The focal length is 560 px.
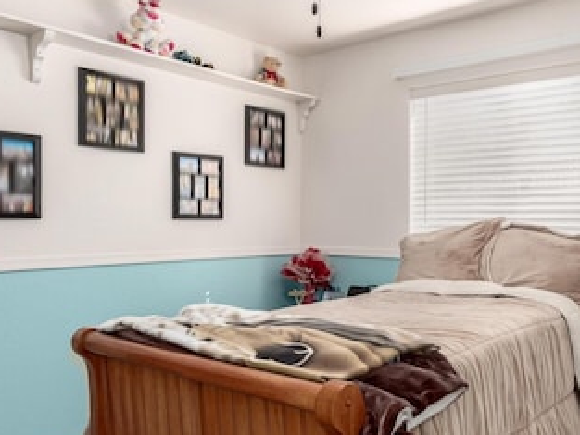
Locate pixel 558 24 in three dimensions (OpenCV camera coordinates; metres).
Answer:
(1.48, -1.07, 2.90)

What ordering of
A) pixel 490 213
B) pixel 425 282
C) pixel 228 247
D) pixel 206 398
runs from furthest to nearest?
pixel 228 247, pixel 490 213, pixel 425 282, pixel 206 398

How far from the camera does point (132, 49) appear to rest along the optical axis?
3.22 metres

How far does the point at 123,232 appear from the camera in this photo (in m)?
3.35

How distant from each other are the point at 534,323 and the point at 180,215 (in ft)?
7.50

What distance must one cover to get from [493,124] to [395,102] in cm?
75

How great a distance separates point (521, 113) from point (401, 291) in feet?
4.25

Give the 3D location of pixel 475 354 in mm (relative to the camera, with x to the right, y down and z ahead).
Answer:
(550, 406, 1583)

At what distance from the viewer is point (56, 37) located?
3.03 meters

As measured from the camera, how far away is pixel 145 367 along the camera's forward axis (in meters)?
1.72

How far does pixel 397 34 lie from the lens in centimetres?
368

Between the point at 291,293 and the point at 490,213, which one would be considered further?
the point at 291,293

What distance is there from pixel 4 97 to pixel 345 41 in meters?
2.07

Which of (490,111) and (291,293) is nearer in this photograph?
(490,111)

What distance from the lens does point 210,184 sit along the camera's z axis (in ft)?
12.2

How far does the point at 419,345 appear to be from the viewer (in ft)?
4.82

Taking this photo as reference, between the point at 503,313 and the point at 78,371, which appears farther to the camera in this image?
the point at 78,371

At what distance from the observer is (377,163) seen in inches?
151

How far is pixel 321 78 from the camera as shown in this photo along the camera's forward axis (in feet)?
13.8

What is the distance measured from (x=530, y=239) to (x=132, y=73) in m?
2.38

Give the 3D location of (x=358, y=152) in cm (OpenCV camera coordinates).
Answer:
(50, -46, 394)

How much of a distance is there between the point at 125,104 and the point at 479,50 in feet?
6.77

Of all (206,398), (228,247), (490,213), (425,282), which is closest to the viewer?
(206,398)
